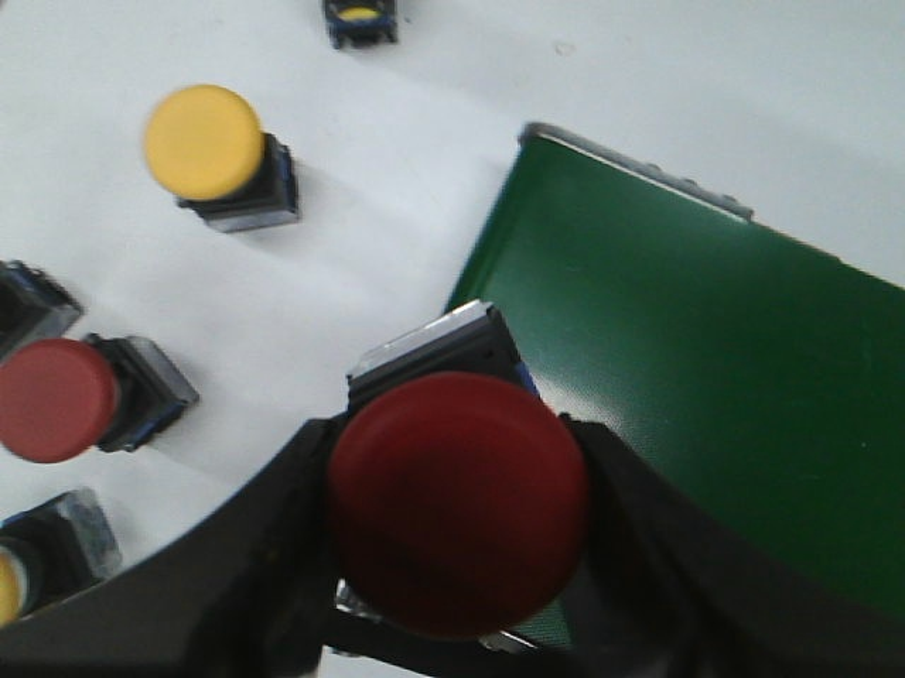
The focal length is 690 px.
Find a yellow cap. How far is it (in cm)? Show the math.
Position in the image: (202, 134)
Endpoints: (144, 142), (263, 142)
Size in pixels = 263 - 144 = 119 px
Actual size: about 3.7 cm
Depth = focal length * actual size / size in pixels = 690 * 3.7 / 119 = 21.5 cm
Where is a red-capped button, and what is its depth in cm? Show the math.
Position in the image: (58, 384)
Endpoints: (58, 339), (58, 461)
Size in pixels = 461 - 339 = 122 px
Actual size: about 3.7 cm
Depth = focal length * actual size / size in pixels = 690 * 3.7 / 122 = 20.9 cm
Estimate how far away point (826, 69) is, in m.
0.31
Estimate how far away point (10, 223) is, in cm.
29.4
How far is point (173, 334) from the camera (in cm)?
29.1
